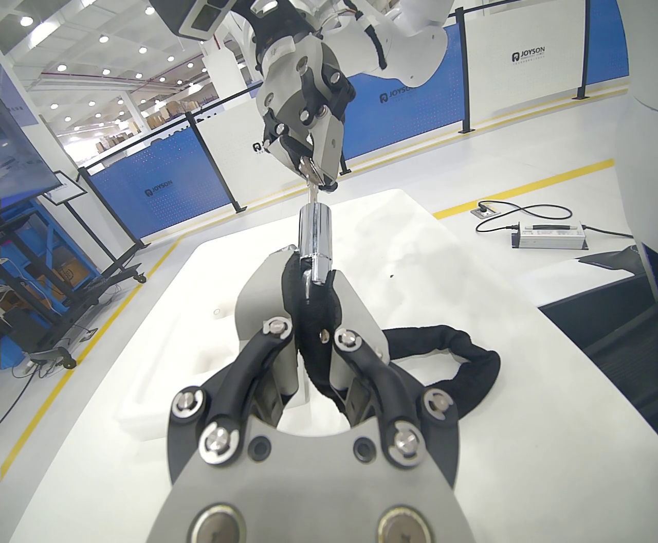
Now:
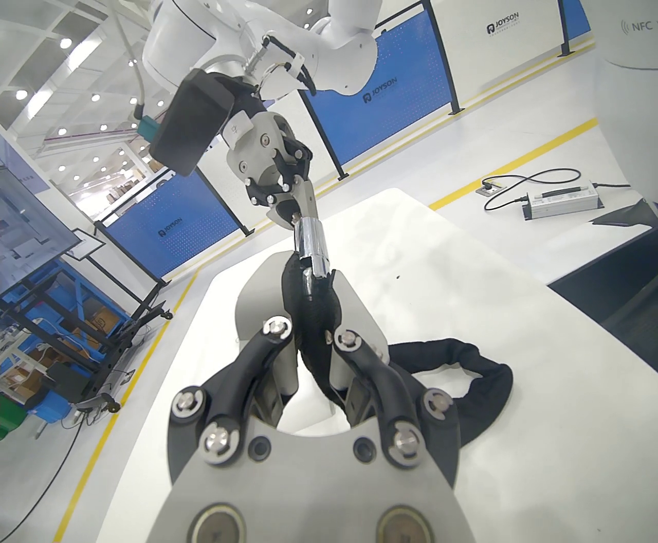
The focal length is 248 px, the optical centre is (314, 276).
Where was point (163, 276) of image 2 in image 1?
[143, 238]
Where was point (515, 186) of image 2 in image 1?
[509, 214]
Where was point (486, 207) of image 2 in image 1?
[478, 229]
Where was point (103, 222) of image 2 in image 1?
[87, 169]
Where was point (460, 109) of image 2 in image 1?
[471, 129]
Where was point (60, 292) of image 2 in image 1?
[31, 235]
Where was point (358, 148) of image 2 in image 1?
[365, 147]
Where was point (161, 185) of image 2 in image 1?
[156, 143]
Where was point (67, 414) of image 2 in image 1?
[19, 362]
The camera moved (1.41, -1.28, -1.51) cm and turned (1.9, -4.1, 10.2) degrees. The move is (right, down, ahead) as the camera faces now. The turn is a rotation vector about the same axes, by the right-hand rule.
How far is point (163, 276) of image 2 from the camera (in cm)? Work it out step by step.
Match in image 1: (143, 238)
Lens distortion: small
Corrected for the turn = (143, 238) rotated by (-1.9, 4.1, -10.2) degrees = (165, 276)
Disparity in x = 165 - 163 = 2 px, too small to triangulate
Depth ≈ 358.9 cm
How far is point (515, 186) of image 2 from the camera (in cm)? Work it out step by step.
Match in image 1: (509, 214)
Lens distortion: too large to triangulate
Depth ≈ 126.3 cm
